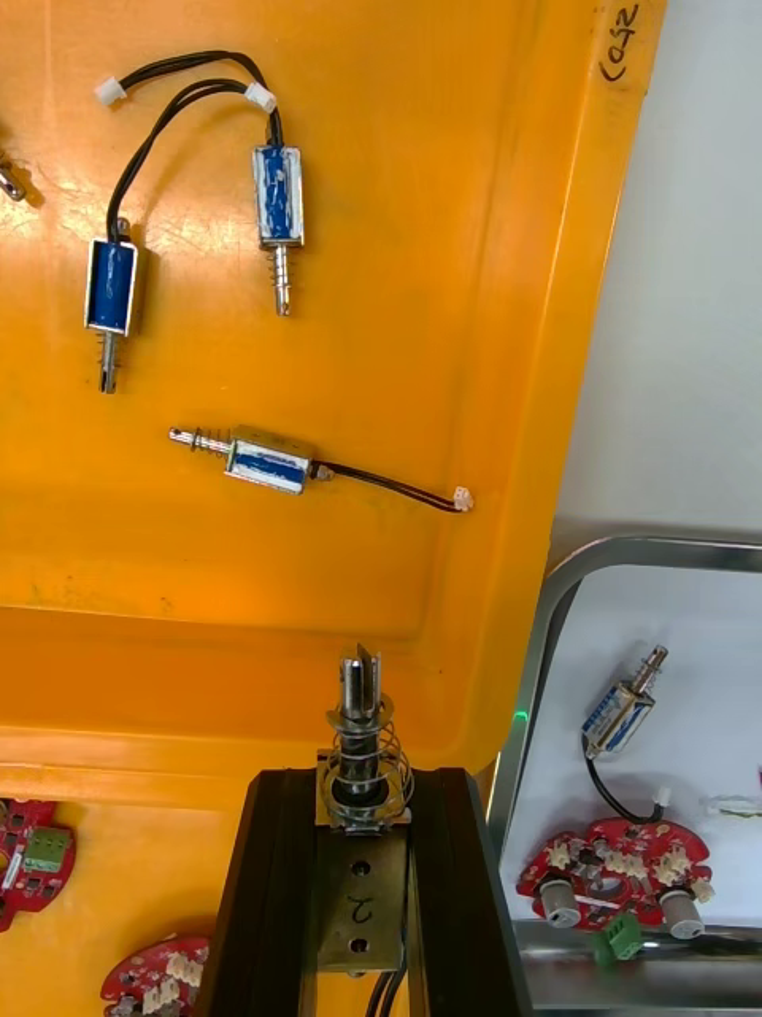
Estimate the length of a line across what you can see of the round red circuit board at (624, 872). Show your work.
Physical size ≈ 9.3 cm
Edge pixels: (519, 880), (707, 866)
Size in pixels = √((707 − 519)² + (880 − 866)²) = 189 px
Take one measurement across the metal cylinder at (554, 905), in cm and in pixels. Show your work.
Physical size ≈ 1.6 cm
Edge pixels: (543, 908), (575, 900)
Size in pixels = √((575 − 543)² + (908 − 900)²) = 33 px
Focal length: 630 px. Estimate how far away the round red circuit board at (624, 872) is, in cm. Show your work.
Depth = focal length × physical size ÷ size in pixels = 630 × 9.3 ÷ 189 = 31.0 cm
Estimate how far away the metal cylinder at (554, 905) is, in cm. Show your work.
Depth = focal length × physical size ÷ size in pixels = 630 × 1.6 ÷ 33 = 30.5 cm
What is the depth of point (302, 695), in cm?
22.9
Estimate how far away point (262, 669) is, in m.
0.240
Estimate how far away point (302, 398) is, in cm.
23.5
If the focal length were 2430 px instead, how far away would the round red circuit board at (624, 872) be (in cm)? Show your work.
Depth = focal length × physical size ÷ size in pixels = 2430 × 9.3 ÷ 189 = 119.6 cm
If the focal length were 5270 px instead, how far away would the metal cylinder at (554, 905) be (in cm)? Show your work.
Depth = focal length × physical size ÷ size in pixels = 5270 × 1.6 ÷ 33 = 255.5 cm
